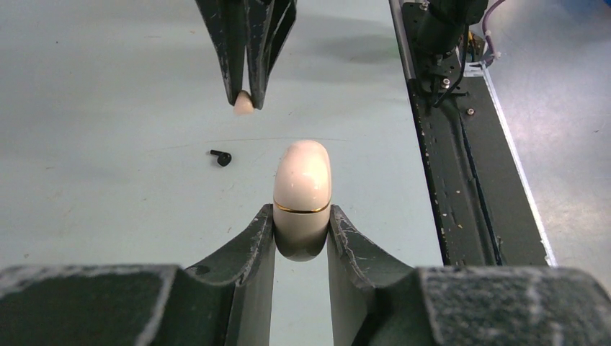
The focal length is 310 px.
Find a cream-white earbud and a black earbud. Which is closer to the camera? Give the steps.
Cream-white earbud: pixel (302, 185), depth ≈ 11.5 cm
Black earbud: pixel (223, 160), depth ≈ 38.1 cm
Compare the depths: 11.5 < 38.1
Answer: cream-white earbud
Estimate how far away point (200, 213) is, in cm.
35.8
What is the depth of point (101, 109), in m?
0.411
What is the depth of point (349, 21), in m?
0.519
